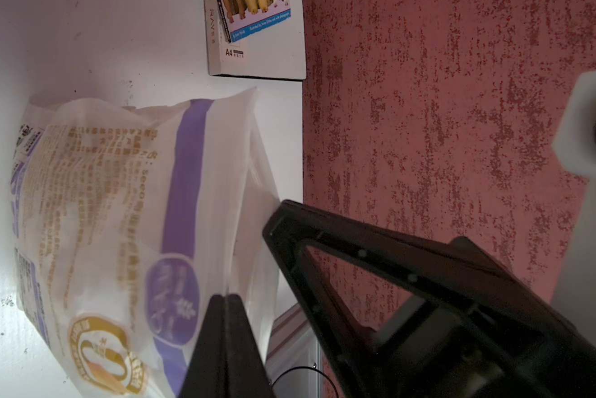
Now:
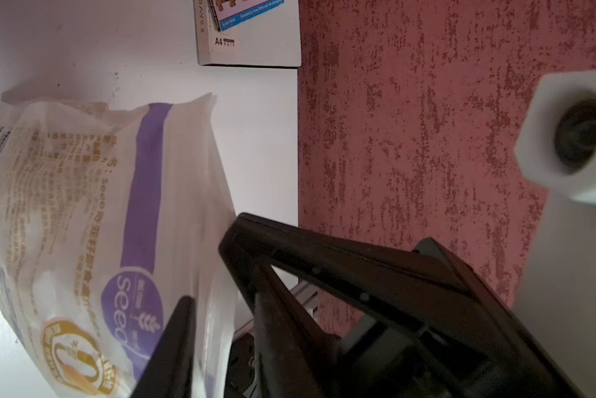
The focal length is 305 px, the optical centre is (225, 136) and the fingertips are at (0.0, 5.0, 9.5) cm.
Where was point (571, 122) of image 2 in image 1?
out of view
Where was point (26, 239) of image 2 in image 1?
[60, 232]
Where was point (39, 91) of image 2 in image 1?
[60, 96]
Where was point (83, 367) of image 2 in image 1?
[110, 366]
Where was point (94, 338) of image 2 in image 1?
[126, 332]
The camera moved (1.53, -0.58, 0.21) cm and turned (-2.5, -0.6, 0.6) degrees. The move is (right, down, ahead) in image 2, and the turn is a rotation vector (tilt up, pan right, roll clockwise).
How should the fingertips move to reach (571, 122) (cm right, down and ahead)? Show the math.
Same point in image 1: out of view, so can't triangulate
Depth: about 9.0 cm
Right of the camera = (x - centre x) * depth / focal length = (571 - 225) * 9.0 / 305 = 10.2 cm
Down from the camera = (y - centre y) * depth / focal length = (122 - 136) * 9.0 / 305 = -0.4 cm
Offset = (right, down, depth) - fingertips = (10.2, -0.4, 9.0) - (0.0, 5.0, 9.5) = (10.2, -5.4, -0.5) cm
Would closing now pinch that exact spot? no
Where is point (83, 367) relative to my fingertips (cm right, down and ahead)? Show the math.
Same point in image 1: (110, 366)
Lens distortion: small
Corrected for the turn = (110, 366) rotated by (2.5, 0.6, -0.6) degrees = (119, 346)
Disparity in x = 119 - 83 = 36 px
Pixels from centre = 119 - 225 = -106 px
Depth = (focal length * move right - pixels from centre * move ahead) / disparity = (305 * 1.53 - (-106) * 0.21) / 36 = (466.65 - (-22.26)) / 36 = 488.91 / 36 = 13.6 cm
Right of the camera: about -6.4 cm
Down from the camera: about 9.7 cm
Offset = (right, down, depth) - fingertips = (-6.4, 9.7, 13.6) - (0.0, 5.0, 9.5) = (-6.4, 4.7, 4.1) cm
Would closing now pinch that exact spot? no
